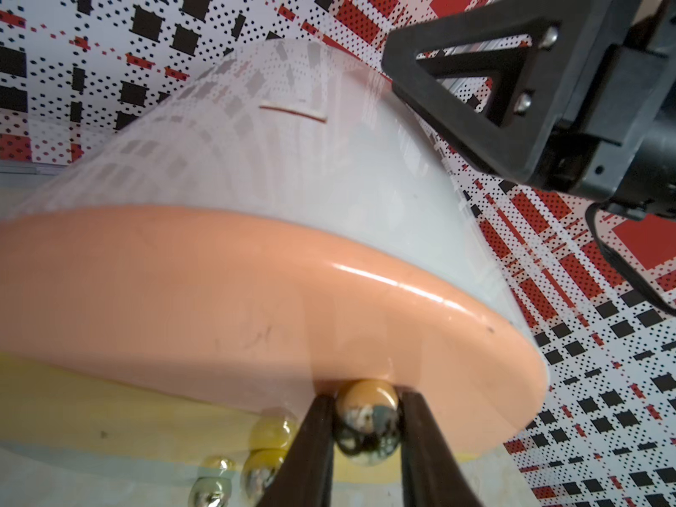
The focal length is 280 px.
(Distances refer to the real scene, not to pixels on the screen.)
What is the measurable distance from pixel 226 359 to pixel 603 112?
0.14 metres

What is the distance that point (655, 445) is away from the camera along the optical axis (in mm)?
366

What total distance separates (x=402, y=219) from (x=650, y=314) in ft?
1.64

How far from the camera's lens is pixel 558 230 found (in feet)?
1.33

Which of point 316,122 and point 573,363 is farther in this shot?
point 573,363

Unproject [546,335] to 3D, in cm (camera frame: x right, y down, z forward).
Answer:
(34.3, 12.6, 43.6)

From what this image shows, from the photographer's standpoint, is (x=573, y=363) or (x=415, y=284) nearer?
(x=415, y=284)

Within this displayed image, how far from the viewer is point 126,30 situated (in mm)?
262

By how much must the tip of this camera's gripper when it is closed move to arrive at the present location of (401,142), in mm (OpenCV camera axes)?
(18, -93, 22)

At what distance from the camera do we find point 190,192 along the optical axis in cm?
6.5

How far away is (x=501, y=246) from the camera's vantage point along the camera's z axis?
18.24 inches

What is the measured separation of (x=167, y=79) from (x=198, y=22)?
2.50 inches

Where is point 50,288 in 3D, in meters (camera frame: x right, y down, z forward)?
(-0.057, 0.007, 0.063)

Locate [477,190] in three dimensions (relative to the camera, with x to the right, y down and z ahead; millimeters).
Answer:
(245, -103, 476)

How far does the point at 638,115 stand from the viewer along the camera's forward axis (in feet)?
0.29

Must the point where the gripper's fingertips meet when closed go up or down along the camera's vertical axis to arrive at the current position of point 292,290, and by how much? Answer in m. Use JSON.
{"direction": "up", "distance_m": 0.042}

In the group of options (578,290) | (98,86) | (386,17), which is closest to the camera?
(98,86)

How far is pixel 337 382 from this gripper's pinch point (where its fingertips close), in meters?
0.02

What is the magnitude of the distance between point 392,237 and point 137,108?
35.9cm

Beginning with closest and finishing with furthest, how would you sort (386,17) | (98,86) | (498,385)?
(498,385)
(98,86)
(386,17)

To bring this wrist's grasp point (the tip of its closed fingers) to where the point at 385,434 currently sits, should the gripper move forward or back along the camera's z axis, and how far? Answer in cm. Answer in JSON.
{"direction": "back", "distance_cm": 2.1}

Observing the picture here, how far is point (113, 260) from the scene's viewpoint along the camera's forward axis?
0.06 m

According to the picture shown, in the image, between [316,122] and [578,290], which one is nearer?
[316,122]

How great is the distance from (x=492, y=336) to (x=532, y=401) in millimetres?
38

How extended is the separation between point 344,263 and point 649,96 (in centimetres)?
12.0

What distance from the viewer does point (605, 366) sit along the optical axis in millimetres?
391

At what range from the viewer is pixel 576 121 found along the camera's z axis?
0.10 metres
